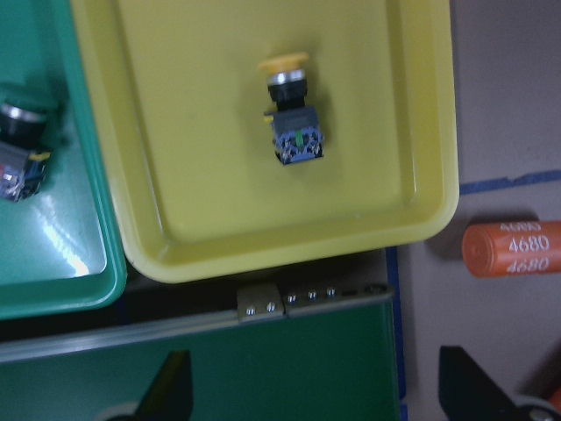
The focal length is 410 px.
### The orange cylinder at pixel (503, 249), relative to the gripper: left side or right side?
right

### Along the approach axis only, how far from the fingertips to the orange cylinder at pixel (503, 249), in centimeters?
16.1 centimeters

